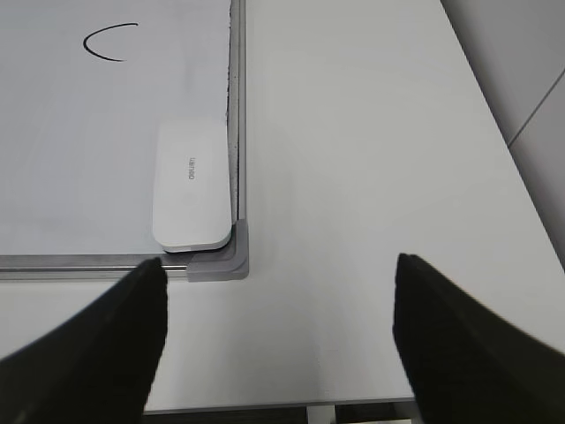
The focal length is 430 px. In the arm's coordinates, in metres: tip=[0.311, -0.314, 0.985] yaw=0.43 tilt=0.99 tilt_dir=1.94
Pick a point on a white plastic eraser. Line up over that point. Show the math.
White plastic eraser: pixel (191, 194)
Going straight down, the gripper lands at: (249, 395)
Offset right in the picture ≈ -0.052 m
Offset up in the picture ≈ 0.149 m
Picture right, in the arm's axes = (cos(yaw), sin(yaw)) = (cos(0.43), sin(0.43)) = (0.909, 0.417)
Picture up, in the arm's axes = (-sin(yaw), cos(yaw)) = (-0.417, 0.909)
Move = offset right × picture right + offset up × picture up = -0.052 × (0.909, 0.417) + 0.149 × (-0.417, 0.909) = (-0.109, 0.114) m
Target = tip + move = (0.311, -0.314) + (-0.109, 0.114) = (0.202, -0.200) m
Distance to move = √((-0.109)² + 0.114²) = 0.158 m
Lined up to begin with (within 0.02 m)? 0.158 ≥ 0.02, so no
